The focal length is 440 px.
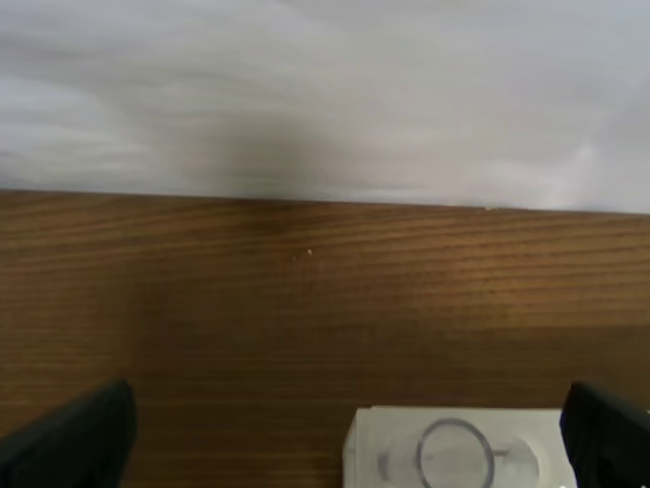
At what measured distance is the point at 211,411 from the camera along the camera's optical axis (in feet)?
0.71

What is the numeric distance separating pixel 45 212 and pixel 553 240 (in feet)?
1.04

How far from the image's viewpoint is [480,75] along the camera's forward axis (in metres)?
0.20

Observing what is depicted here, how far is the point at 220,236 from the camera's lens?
0.27 meters

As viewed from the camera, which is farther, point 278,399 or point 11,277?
point 11,277

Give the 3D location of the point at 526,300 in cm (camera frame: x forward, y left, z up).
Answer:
(24.8, -11.7, -3.3)

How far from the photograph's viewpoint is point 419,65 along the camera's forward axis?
0.641ft

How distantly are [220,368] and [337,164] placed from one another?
0.13 meters

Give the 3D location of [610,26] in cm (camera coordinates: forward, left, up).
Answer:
(17.7, -12.0, 9.1)

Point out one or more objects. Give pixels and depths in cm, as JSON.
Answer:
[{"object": "rack", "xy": [465, 454], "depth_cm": 12.5}]

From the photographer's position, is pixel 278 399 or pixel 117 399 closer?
pixel 117 399

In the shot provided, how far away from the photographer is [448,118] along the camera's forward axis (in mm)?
221

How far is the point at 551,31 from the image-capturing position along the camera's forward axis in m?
0.18

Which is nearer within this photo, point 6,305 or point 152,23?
point 152,23

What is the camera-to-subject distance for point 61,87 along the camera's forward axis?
0.21 metres

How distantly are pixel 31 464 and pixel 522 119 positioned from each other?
0.23 meters

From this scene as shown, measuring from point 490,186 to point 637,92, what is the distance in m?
0.09

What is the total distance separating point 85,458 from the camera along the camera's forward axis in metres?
0.09
